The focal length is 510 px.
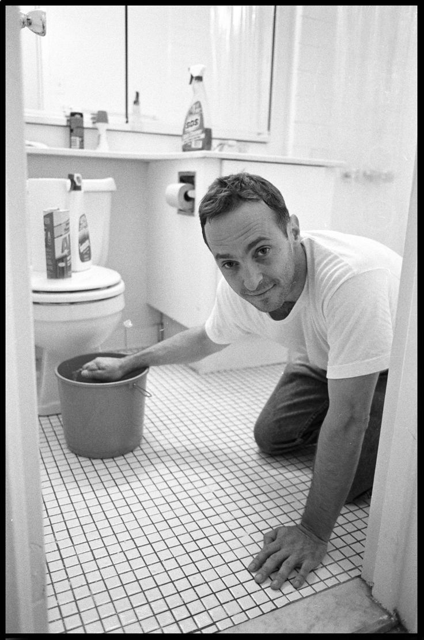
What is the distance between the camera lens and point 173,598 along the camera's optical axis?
34.7 inches

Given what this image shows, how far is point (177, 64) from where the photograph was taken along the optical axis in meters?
2.03

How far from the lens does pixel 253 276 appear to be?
3.07 feet

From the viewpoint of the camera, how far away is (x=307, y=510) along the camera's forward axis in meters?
0.98

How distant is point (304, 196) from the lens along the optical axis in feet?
5.92

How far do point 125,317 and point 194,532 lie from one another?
127 centimetres

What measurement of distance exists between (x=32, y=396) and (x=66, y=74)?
1650mm

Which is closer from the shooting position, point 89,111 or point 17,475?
point 17,475

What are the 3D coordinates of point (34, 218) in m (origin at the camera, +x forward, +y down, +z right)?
(1.57, -0.32, -0.55)

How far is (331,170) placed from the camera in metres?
1.80

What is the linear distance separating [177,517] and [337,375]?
0.49 m

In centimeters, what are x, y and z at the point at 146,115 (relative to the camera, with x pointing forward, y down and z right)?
(204, -82, -27)

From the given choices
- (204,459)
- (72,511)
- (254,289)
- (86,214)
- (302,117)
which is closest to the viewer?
(254,289)

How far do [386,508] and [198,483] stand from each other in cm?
54

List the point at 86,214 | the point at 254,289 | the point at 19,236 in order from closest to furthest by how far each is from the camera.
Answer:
the point at 19,236, the point at 254,289, the point at 86,214

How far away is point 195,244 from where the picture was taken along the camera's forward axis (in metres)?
1.77

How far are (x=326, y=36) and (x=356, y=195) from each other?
67cm

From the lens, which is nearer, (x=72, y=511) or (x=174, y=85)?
(x=72, y=511)

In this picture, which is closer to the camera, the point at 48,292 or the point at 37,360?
the point at 48,292

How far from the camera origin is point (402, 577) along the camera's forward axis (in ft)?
2.69

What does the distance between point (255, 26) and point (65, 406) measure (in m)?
1.75

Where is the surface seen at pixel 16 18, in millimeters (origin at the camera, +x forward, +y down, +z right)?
(539, -322, -208)

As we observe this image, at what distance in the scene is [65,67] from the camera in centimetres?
187
